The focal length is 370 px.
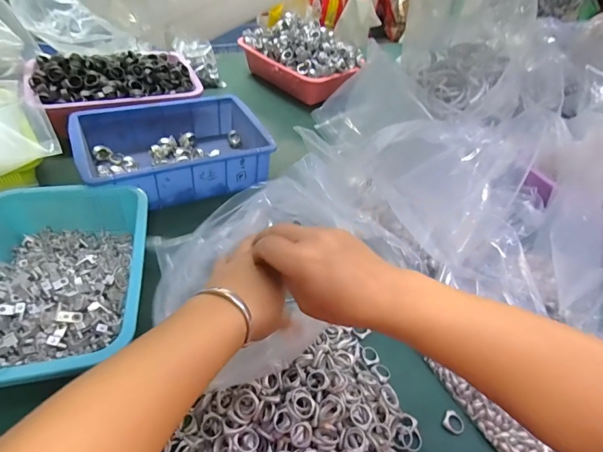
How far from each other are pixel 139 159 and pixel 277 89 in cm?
43.3

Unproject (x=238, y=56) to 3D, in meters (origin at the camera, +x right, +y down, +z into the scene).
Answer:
(-0.171, -0.460, 0.995)

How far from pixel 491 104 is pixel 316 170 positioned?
311mm

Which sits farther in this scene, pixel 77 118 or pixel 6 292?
pixel 77 118

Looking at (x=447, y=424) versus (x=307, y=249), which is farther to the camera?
(x=447, y=424)

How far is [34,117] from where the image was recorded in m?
0.568

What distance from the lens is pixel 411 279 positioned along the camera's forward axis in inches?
10.87

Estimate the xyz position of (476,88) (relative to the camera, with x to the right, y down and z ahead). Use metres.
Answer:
(0.274, -0.215, 0.572)

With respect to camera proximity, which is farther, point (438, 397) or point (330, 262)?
point (438, 397)

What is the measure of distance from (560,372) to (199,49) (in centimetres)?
97.0

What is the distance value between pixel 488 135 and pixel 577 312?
31.2 cm

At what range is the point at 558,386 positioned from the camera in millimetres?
230

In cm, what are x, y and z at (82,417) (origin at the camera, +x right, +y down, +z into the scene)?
(-10.8, 9.5, 18.0)

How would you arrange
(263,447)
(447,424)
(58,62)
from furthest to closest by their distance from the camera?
(58,62)
(447,424)
(263,447)

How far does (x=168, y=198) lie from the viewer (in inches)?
22.82

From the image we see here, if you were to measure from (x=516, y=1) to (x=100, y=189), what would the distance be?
634 mm

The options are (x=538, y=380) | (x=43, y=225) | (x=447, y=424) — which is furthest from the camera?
(x=43, y=225)

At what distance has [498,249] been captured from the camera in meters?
0.467

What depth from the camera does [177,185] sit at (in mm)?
574

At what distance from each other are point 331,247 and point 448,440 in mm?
269

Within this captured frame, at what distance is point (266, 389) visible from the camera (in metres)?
0.366

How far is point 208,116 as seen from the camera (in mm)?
722

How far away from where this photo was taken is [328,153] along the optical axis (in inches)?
23.01
